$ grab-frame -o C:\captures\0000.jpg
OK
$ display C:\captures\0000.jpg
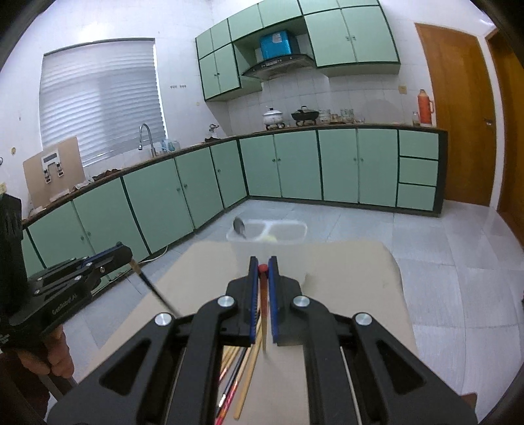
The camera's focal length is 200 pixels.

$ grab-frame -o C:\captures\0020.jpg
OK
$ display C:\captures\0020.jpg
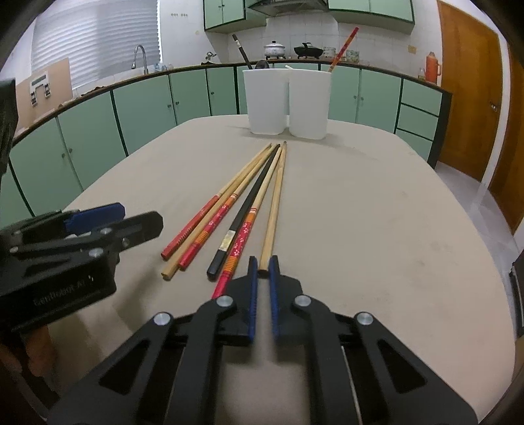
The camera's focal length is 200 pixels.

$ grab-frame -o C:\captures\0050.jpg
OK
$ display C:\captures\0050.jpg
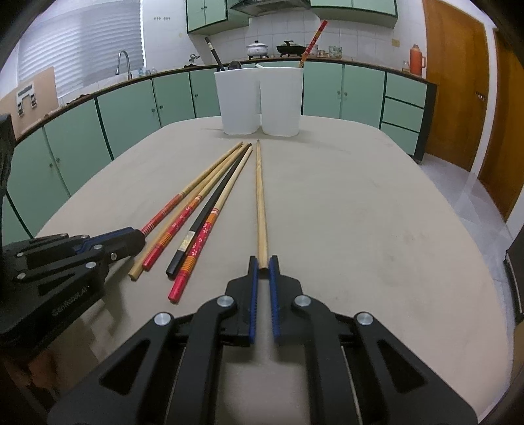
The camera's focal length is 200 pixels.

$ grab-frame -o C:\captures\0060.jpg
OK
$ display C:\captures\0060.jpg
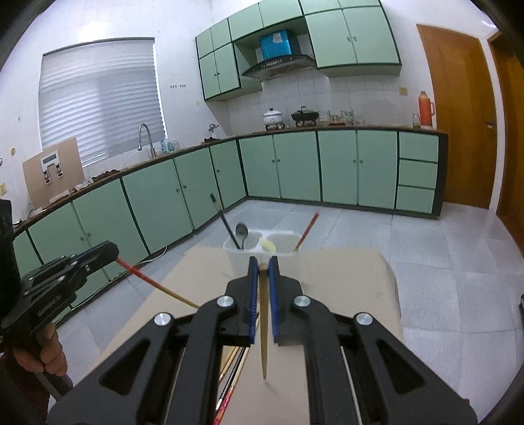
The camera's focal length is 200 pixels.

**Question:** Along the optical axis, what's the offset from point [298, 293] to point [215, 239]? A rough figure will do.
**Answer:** By about 5 ft.

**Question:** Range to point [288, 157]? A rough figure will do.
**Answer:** I'd say 6 ft.

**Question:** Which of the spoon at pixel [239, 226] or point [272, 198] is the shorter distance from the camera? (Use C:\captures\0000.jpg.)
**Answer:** the spoon at pixel [239, 226]

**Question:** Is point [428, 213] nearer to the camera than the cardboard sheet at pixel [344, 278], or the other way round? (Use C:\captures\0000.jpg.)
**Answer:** The cardboard sheet at pixel [344, 278], it seems.

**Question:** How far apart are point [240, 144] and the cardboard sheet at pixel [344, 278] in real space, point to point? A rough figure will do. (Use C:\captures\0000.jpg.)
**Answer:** roughly 7 ft

